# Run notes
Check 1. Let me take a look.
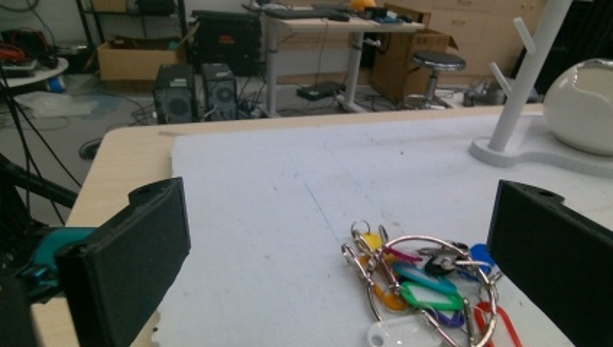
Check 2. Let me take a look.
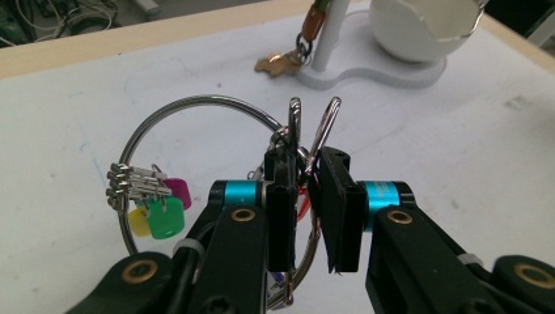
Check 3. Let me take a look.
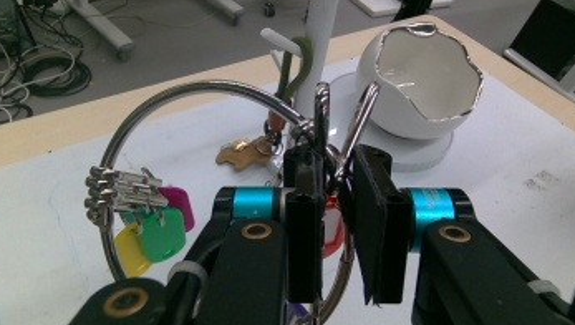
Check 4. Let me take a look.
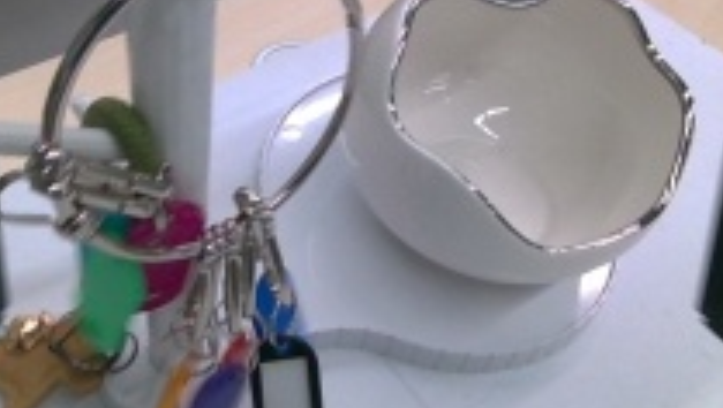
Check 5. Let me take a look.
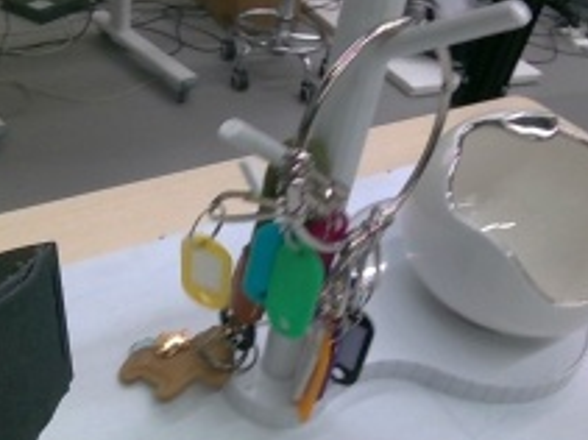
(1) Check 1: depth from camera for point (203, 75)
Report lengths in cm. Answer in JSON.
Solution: {"answer_cm": 163}
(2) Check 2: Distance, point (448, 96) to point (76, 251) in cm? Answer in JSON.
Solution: {"answer_cm": 45}
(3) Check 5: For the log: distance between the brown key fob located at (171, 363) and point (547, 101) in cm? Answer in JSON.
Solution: {"answer_cm": 232}
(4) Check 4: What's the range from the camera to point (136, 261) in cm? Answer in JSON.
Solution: {"answer_cm": 19}
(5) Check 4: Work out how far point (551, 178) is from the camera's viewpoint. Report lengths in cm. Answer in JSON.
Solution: {"answer_cm": 35}
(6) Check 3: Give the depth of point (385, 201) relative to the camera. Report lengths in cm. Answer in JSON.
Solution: {"answer_cm": 8}
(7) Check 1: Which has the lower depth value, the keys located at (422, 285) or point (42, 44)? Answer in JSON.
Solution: {"answer": "keys located at (422, 285)"}
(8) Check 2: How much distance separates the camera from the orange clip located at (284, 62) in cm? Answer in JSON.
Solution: {"answer_cm": 35}
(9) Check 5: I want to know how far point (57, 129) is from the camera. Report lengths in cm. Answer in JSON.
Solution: {"answer_cm": 156}
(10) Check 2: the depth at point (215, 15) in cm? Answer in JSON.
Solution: {"answer_cm": 43}
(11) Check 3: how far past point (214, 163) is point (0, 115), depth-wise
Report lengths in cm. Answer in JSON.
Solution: {"answer_cm": 80}
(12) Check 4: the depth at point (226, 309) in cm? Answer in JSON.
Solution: {"answer_cm": 21}
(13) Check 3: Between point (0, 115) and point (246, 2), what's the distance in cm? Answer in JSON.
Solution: {"answer_cm": 128}
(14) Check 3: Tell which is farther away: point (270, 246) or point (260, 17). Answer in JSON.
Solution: {"answer": "point (260, 17)"}
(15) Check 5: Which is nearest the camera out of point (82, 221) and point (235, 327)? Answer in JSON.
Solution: {"answer": "point (235, 327)"}
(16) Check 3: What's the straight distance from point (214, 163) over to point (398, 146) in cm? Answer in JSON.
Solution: {"answer_cm": 20}
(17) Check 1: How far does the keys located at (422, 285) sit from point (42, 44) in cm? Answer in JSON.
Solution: {"answer_cm": 329}
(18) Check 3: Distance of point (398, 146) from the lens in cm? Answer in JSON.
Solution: {"answer_cm": 40}
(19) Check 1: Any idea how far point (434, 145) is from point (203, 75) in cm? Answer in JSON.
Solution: {"answer_cm": 147}
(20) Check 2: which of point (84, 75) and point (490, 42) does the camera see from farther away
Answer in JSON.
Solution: {"answer": "point (490, 42)"}
